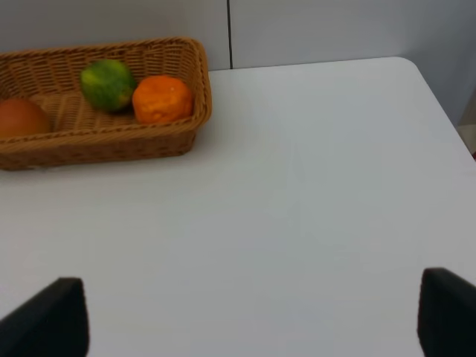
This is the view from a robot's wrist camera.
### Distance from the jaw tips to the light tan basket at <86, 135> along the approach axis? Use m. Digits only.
0.364

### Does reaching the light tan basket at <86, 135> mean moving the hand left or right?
left

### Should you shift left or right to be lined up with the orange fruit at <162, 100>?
left

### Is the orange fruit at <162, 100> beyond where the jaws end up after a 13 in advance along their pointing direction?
Yes.

